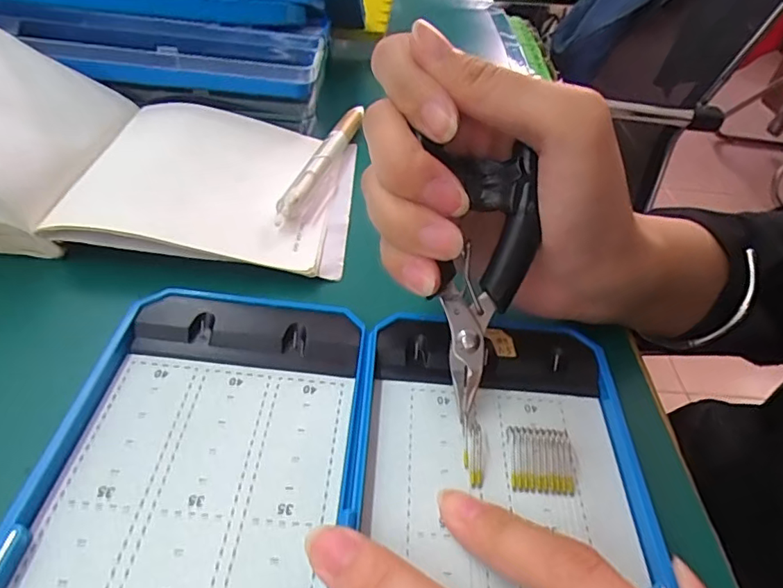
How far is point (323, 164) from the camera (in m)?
0.289
